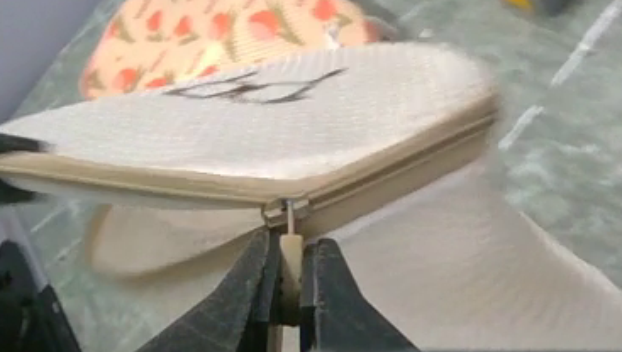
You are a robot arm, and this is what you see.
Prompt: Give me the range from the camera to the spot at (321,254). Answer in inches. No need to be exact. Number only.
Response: 5

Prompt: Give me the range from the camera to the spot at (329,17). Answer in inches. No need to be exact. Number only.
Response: 19

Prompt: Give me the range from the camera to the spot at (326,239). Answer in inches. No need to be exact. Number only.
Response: 6

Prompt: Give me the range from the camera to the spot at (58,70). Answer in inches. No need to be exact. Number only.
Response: 30

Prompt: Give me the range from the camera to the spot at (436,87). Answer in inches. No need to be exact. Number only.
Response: 7

